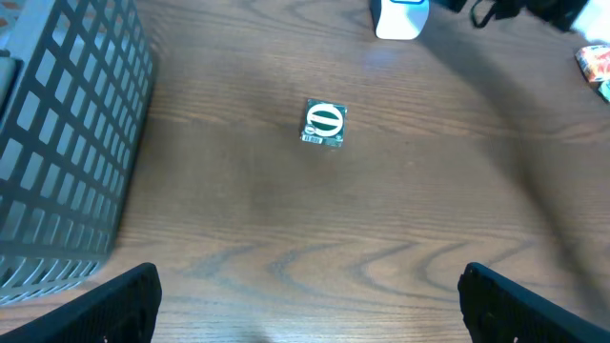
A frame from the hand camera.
Figure out the distance from the fingertips to the teal packet near (322, 131). In cm, please. Roughly is fine. Answer in JSON.

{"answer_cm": 39}

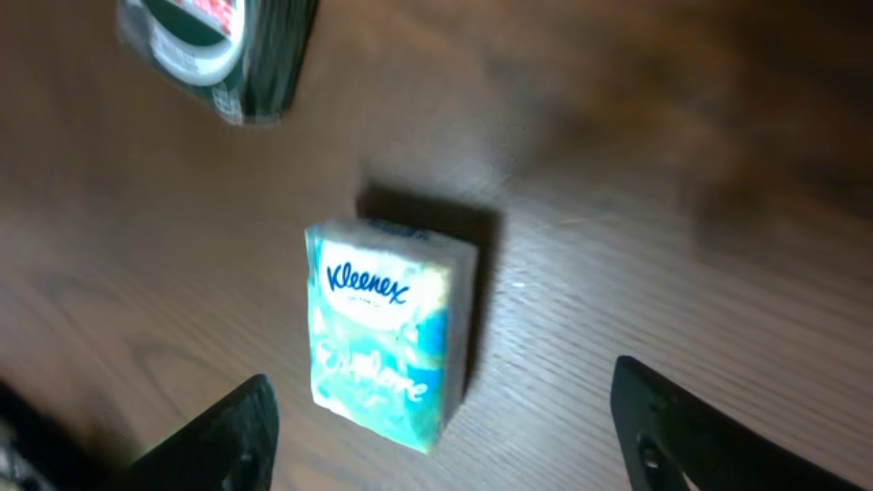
Figure out the distance from the fingertips to the teal packet near (392, 272). In cm, please. Roughly is fine. Answer in JSON.

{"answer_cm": 5}

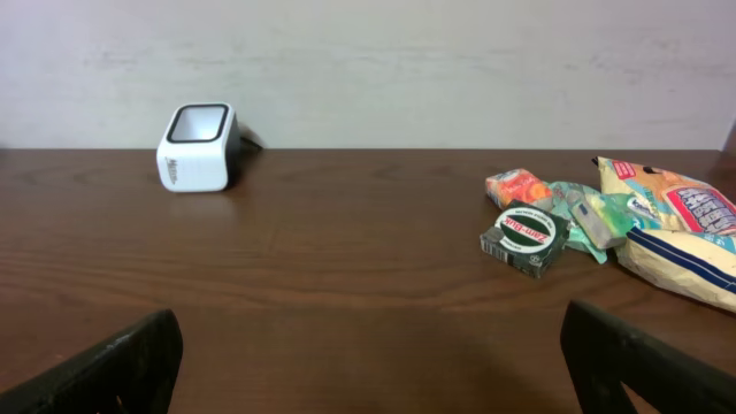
Figure out the distance from the fingertips to the snack bag near (691, 207). In cm, please. Roughly is fine. Answer in JSON.

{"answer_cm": 44}

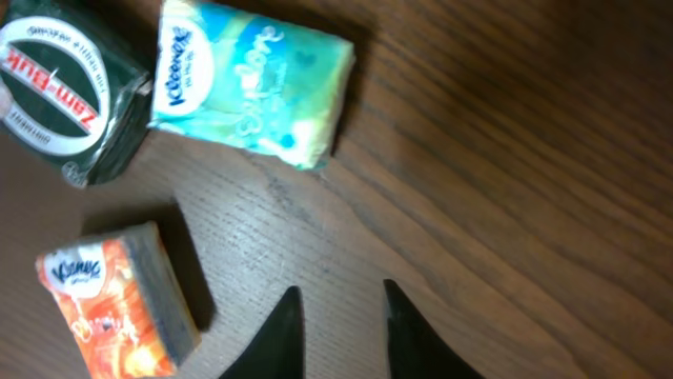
Figure out the distance from the fingertips to the teal packet near (253, 72). In cm, please. Roughly is fine. Answer in JSON.

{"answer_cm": 9}

